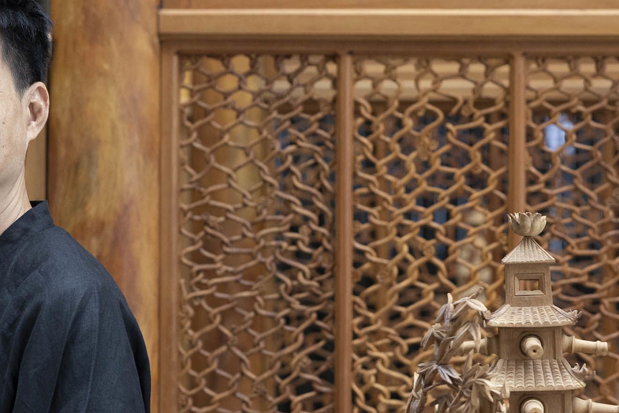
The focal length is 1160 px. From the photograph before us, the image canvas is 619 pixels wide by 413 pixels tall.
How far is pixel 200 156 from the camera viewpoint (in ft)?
8.87

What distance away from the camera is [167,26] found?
2567 millimetres

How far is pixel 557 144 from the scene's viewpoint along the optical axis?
10.2 feet

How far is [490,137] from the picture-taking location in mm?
2617

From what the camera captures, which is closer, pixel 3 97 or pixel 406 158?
pixel 3 97

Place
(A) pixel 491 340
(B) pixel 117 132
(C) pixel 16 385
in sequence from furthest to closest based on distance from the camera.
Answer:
1. (B) pixel 117 132
2. (A) pixel 491 340
3. (C) pixel 16 385

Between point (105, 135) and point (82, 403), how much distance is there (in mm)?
1280

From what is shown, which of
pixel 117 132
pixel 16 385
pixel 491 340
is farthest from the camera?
pixel 117 132

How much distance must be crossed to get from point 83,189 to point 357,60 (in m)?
0.68

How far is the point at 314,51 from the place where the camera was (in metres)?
2.62

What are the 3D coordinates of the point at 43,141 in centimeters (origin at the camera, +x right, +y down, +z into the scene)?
(-61, -15, 263)

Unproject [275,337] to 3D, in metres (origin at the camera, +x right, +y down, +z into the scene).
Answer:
(-0.08, 0.32, 2.84)

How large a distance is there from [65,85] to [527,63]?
3.39 feet

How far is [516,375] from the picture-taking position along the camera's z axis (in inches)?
74.4

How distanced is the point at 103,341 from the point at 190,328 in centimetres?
132

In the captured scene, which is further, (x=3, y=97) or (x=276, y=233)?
(x=276, y=233)

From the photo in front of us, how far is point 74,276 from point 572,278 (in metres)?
1.50

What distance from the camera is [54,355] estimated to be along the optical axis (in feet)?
4.32

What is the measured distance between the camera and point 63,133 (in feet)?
8.29

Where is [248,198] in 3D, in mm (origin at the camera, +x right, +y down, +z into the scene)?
(-141, -19, 2647)

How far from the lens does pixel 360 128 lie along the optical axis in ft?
9.43

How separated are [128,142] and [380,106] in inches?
24.5

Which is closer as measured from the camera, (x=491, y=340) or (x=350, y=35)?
(x=491, y=340)
